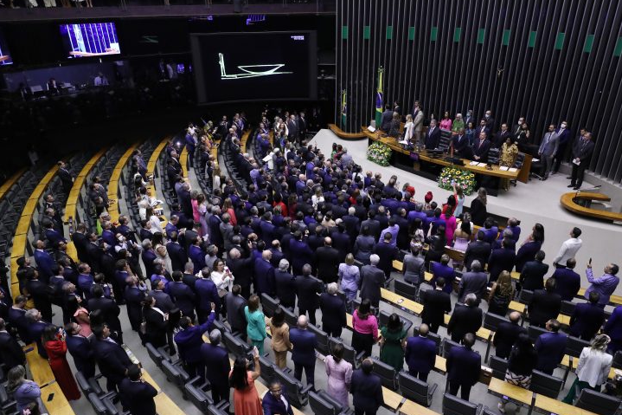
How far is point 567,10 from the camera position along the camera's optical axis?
473 inches

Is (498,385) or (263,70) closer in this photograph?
(498,385)

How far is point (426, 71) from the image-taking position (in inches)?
615

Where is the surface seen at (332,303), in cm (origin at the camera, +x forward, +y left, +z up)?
(635, -30, -134)

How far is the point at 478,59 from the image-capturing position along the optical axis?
14249mm

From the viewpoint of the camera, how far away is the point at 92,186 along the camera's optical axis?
10.1 meters

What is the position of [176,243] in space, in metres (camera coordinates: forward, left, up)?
(7.96, 2.33, -0.62)

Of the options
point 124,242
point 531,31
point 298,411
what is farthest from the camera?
point 531,31

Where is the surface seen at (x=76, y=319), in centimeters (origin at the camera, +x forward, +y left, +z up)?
(621, 318, -152)

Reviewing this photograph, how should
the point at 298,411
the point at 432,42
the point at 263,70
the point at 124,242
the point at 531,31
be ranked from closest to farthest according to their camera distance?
the point at 298,411 < the point at 124,242 < the point at 531,31 < the point at 432,42 < the point at 263,70

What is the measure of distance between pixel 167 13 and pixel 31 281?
11.4 metres

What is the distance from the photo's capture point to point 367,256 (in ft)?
25.9

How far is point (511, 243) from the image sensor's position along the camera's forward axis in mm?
7525

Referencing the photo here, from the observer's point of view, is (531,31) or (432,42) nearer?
(531,31)

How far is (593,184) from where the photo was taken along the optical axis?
12.0 metres

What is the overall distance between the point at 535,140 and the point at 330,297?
10027mm

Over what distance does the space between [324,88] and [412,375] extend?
50.9ft

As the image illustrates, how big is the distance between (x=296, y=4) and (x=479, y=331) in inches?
573

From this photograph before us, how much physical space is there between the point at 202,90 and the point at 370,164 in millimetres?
7785

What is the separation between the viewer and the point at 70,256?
8.67 meters

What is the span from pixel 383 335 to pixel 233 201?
198 inches

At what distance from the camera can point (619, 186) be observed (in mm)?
11070
